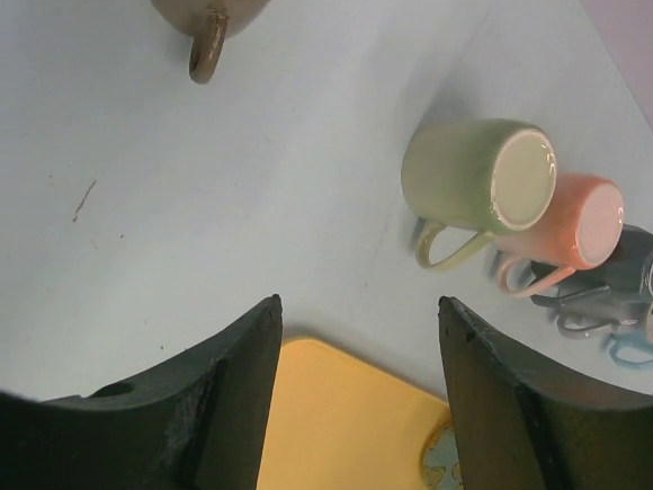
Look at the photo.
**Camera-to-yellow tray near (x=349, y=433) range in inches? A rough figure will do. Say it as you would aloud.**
Fifteen inches

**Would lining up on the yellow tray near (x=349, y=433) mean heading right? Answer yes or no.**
No

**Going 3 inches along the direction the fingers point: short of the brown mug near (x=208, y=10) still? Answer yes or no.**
Yes

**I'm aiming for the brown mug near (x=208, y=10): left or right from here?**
Left

